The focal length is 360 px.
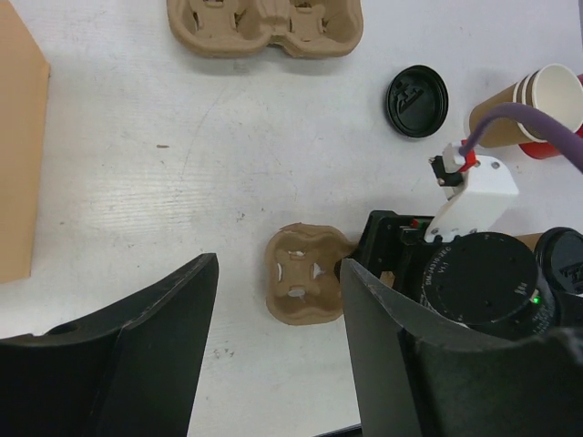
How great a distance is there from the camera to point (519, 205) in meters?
0.550

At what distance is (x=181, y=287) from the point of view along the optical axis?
106mm

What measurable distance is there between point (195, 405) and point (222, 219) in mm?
200

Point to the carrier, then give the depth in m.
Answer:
(301,273), 0.423 m

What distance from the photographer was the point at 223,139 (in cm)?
40.2

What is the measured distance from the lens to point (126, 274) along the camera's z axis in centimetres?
36.1

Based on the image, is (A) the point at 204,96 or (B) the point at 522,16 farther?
(B) the point at 522,16

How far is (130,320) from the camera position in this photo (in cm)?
8.0

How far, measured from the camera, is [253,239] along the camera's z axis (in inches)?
16.07

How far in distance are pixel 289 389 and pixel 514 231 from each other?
1.342ft

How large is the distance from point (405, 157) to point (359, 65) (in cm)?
13.6

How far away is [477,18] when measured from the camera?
1.776 ft

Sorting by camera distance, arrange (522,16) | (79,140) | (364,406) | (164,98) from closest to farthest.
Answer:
(364,406)
(79,140)
(164,98)
(522,16)

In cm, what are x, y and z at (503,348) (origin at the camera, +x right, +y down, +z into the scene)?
(2.4, 1.4, 4.0)

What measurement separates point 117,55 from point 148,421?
0.389m

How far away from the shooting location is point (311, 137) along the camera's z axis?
43.9cm

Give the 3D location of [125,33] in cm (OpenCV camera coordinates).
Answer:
(-17.3, -19.9, 37.3)

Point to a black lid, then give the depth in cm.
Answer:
(567, 264), 43.6 cm
